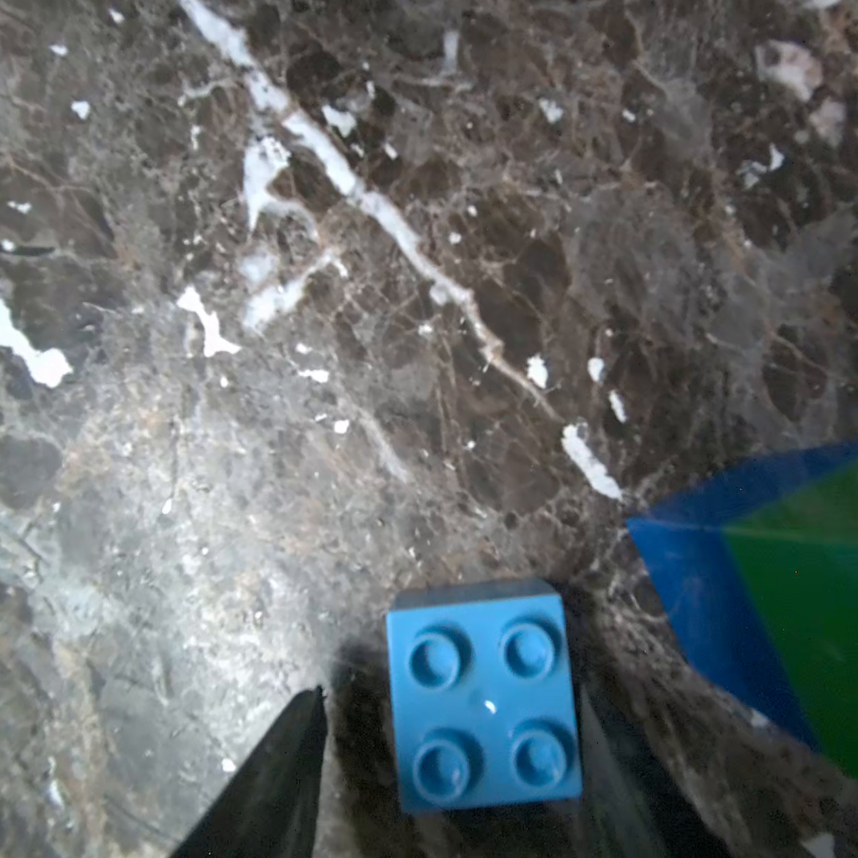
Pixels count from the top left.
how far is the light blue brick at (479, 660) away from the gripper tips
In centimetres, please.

1.8 cm

